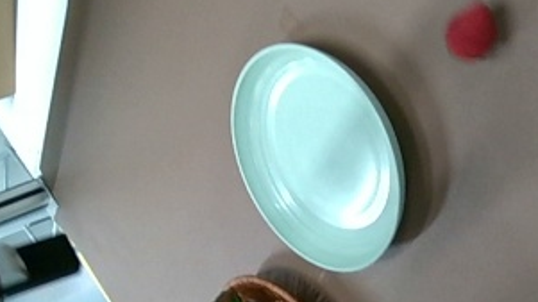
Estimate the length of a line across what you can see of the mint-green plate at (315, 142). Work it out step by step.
Real size: about 19.5 cm
Opposite edges: (271, 47), (366, 267)
Size in the image = sqrt((366 - 271)^2 + (267 - 47)^2) = 240 px
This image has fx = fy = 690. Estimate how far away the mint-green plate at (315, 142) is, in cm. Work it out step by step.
Distance = focal length * real size / size in the image = 690 * 19.5 / 240 = 56.1 cm
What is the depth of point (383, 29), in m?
0.494
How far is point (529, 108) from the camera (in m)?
0.438
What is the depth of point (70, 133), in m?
0.936
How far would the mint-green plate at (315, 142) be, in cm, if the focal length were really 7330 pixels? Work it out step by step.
Distance = focal length * real size / size in the image = 7330 * 19.5 / 240 = 595.6 cm
